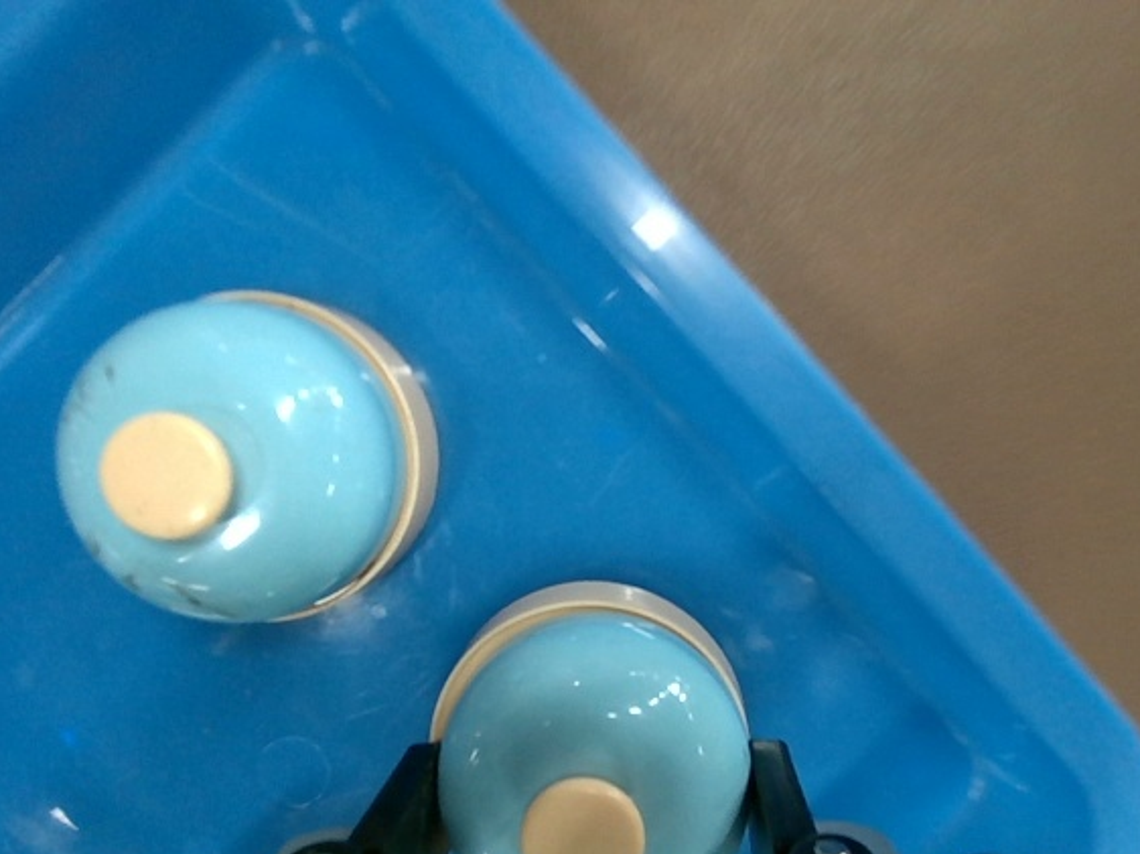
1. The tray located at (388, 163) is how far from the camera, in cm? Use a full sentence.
In camera coordinates, the tray located at (388, 163) has a depth of 15.6 cm.
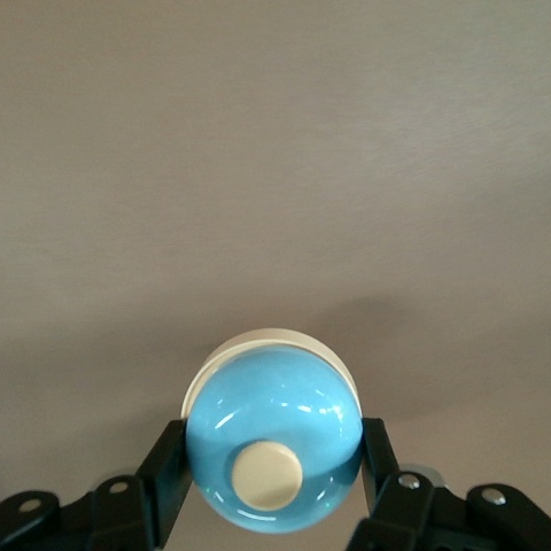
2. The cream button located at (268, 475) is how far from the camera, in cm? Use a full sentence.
In camera coordinates, the cream button located at (268, 475) has a depth of 11.7 cm.
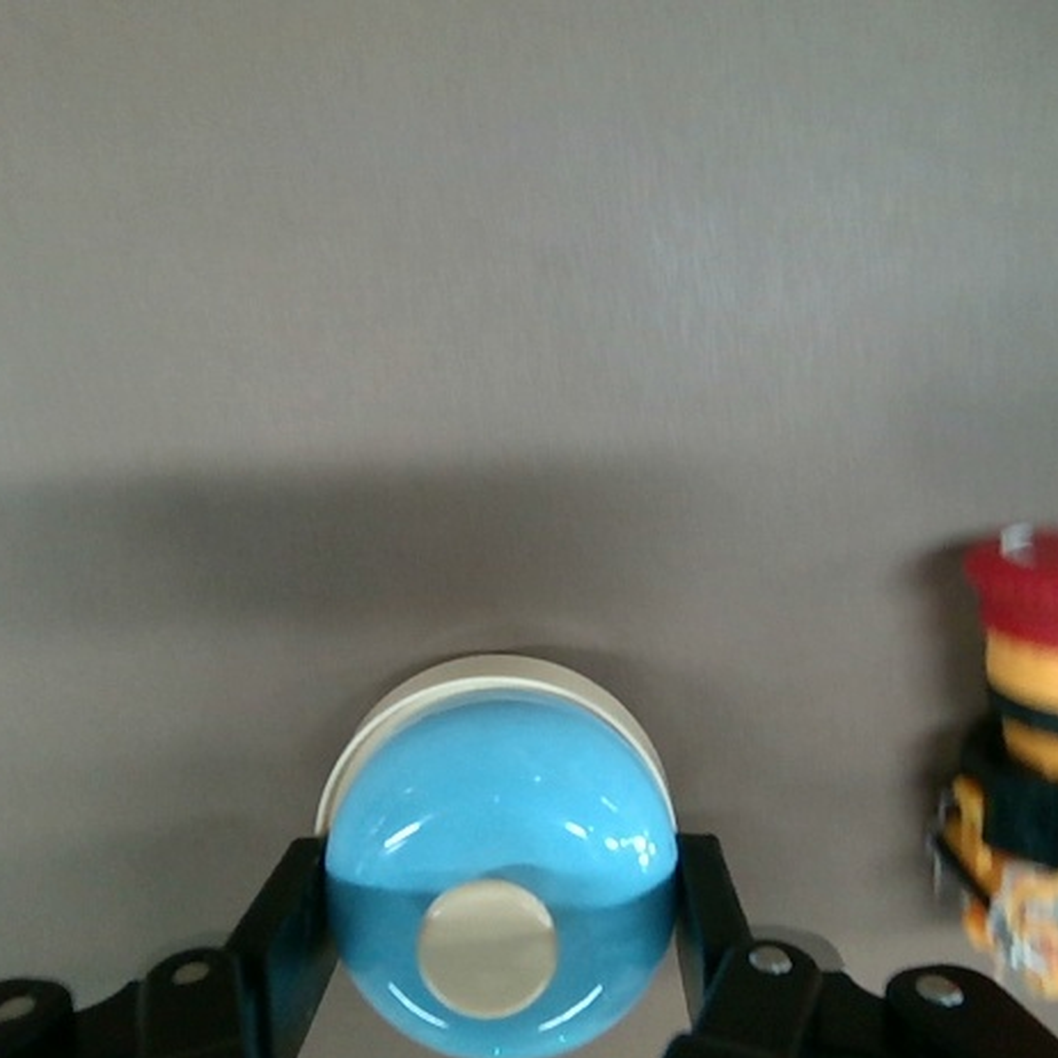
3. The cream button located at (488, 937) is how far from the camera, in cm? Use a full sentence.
In camera coordinates, the cream button located at (488, 937) has a depth of 11.7 cm.
